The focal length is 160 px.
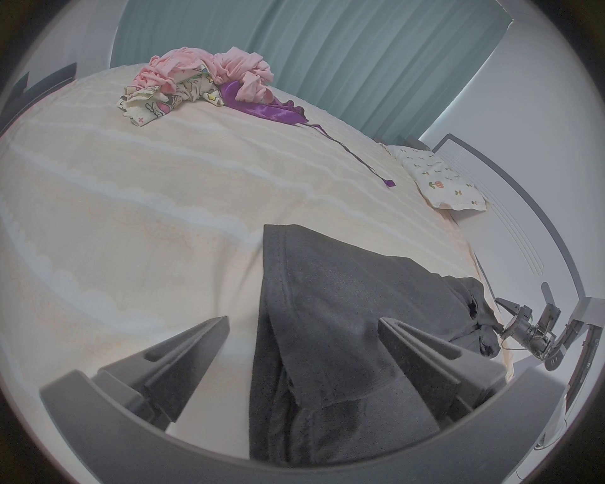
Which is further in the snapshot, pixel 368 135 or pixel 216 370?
pixel 368 135

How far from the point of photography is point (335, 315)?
0.096 metres

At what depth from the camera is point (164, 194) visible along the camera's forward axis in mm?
98

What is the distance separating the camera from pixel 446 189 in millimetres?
608

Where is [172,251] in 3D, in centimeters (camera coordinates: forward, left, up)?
(8.1, 7.7, -0.6)

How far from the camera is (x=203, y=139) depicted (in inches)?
6.22

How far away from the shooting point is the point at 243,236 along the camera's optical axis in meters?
0.111

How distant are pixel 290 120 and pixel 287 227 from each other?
1.075 feet

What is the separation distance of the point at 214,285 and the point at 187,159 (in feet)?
0.427

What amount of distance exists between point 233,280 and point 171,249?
0.141ft

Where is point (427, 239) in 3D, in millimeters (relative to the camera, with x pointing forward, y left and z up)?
(315, -284, 4)

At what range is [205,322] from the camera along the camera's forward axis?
7.0 centimetres

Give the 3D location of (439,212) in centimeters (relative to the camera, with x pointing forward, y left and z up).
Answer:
(66.3, -68.3, 14.7)

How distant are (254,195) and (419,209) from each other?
51.6 centimetres

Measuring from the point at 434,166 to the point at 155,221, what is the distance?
1.213 meters

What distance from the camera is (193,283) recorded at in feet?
0.258

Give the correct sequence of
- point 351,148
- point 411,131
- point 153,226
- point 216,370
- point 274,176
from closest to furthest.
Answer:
point 216,370
point 153,226
point 274,176
point 351,148
point 411,131

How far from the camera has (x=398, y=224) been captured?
0.267 metres

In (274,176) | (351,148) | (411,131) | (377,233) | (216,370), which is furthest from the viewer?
(411,131)

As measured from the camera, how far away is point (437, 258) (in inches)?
11.37

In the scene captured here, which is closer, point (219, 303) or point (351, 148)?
point (219, 303)

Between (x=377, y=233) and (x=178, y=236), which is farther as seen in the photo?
(x=377, y=233)

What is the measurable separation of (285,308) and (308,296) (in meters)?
0.017
